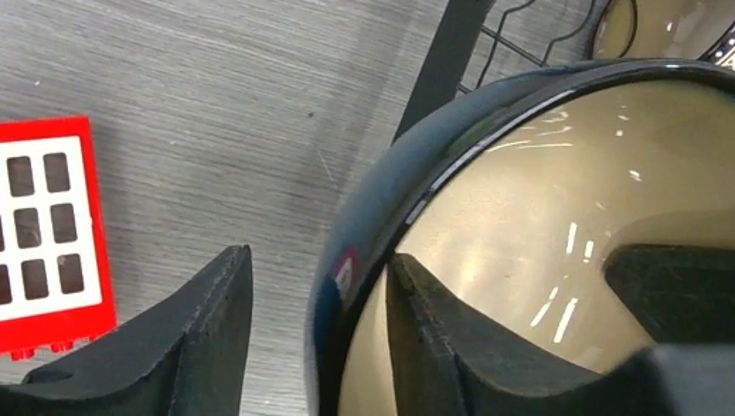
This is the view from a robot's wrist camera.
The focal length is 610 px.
nearest pick (the spot at pixel <646, 338>, the spot at pixel <628, 23>):
spot at pixel <646, 338>
the spot at pixel <705, 208> to the spot at pixel <342, 135> dist (inches):
8.4
the spot at pixel <558, 282> observed depth (inches):
7.1
range offset the spot at pixel <27, 253> behind the spot at pixel <435, 128> (inches):
5.0
dist the spot at pixel <27, 253> to the spot at pixel <646, 338> (inches):
9.1
distance between the spot at pixel <558, 282> and the spot at pixel <628, 23> (inches):
10.5
